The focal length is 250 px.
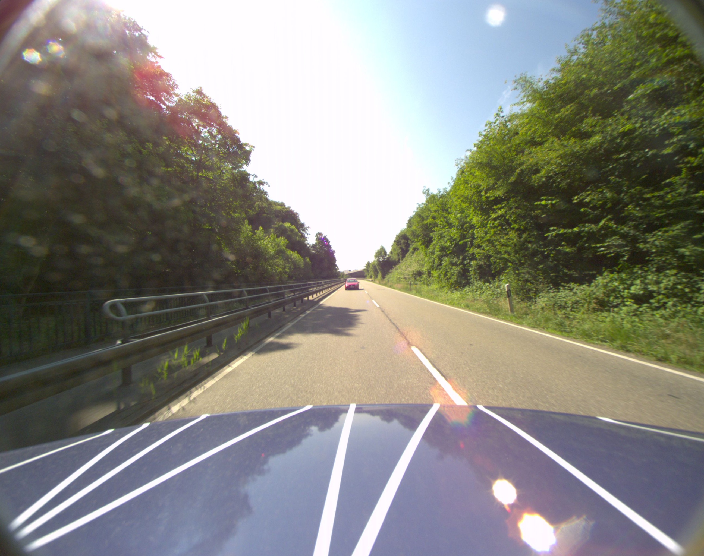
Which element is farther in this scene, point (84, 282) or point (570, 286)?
point (84, 282)

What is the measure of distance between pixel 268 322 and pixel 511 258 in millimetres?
10683

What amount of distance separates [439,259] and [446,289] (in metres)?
2.57

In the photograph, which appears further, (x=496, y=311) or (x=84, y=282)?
(x=84, y=282)

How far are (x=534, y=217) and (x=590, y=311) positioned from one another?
3719mm

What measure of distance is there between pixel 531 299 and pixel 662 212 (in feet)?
15.9

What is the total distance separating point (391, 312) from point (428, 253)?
13.0 metres

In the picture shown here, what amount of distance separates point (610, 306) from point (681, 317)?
1520 millimetres

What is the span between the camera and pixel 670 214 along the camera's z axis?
17.3 ft

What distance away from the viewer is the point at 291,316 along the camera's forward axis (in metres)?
10.8

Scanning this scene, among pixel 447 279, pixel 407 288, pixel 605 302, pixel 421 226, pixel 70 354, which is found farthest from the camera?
pixel 407 288

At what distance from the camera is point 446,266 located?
1669 cm

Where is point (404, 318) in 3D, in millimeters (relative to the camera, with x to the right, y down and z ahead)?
(2028, 1496, 9813)

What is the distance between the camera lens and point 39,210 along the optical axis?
847 centimetres

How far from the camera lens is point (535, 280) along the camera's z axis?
31.4 ft

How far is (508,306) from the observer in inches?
367

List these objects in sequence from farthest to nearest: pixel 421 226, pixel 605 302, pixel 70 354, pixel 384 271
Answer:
1. pixel 384 271
2. pixel 421 226
3. pixel 605 302
4. pixel 70 354

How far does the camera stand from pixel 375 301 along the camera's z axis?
677 inches

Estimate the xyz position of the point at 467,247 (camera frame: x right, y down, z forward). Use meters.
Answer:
(7.08, -2.04, 15.30)

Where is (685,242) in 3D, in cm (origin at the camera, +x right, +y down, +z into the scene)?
(663, -77, 494)

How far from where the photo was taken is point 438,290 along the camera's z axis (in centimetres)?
1759

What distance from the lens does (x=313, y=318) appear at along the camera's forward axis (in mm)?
10601

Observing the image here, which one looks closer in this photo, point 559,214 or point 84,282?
point 559,214
